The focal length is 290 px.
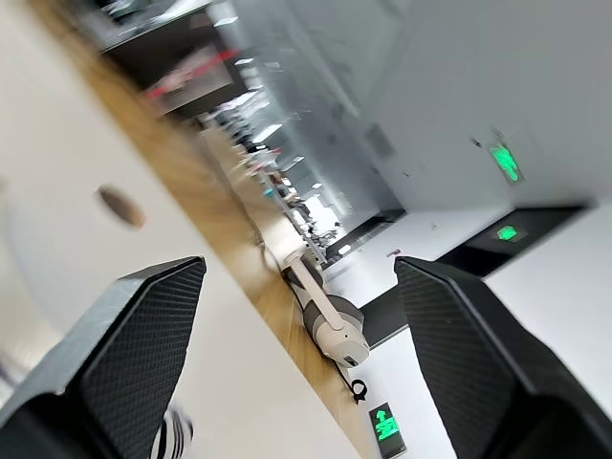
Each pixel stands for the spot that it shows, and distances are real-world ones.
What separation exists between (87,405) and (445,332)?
3.03 inches

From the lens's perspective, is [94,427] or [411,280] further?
[411,280]

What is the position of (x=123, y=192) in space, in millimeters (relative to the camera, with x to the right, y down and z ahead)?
(-175, -54, 284)

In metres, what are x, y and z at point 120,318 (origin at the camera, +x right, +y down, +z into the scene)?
(-0.039, 0.015, 0.062)

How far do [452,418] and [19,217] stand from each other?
0.223 metres

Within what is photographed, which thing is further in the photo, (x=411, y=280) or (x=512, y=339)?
(x=411, y=280)

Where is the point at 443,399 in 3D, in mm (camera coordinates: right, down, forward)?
(36, 39, 74)

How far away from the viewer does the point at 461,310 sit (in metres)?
0.065

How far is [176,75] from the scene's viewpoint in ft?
2.004

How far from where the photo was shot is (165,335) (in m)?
0.078

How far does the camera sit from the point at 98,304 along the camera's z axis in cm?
6.6

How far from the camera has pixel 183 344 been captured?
89mm

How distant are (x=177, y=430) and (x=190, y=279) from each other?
0.444ft

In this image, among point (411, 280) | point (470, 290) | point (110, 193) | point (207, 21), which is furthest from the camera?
point (207, 21)

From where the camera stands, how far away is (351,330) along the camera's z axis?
1.779 ft

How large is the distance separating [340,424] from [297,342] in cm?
13.4

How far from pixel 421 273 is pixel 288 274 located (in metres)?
0.619

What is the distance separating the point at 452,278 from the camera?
72 millimetres

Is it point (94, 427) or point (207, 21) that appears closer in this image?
point (94, 427)

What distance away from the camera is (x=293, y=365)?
1.275 ft

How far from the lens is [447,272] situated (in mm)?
77

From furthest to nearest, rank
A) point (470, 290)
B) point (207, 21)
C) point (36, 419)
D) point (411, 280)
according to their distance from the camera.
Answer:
1. point (207, 21)
2. point (411, 280)
3. point (470, 290)
4. point (36, 419)
